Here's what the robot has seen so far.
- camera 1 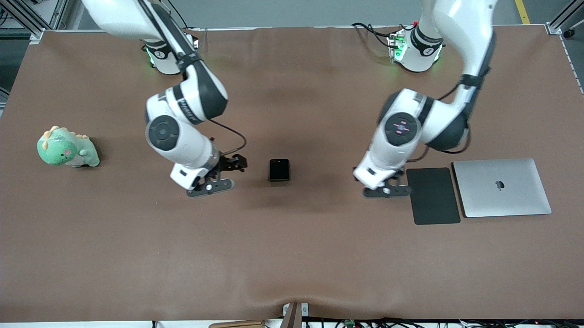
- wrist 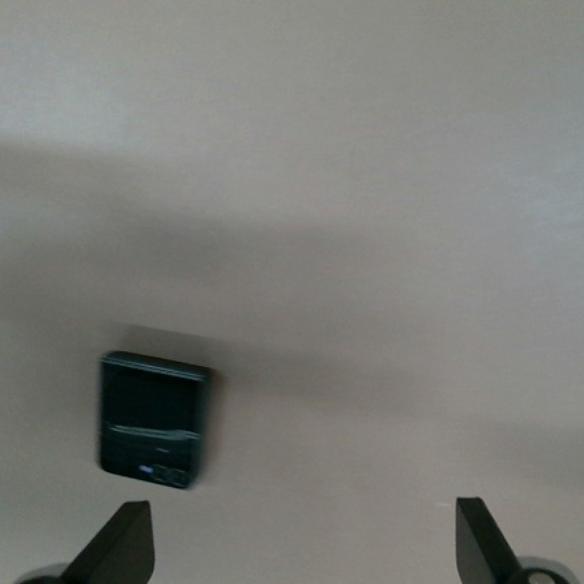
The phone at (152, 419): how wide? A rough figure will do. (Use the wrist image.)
3 inches
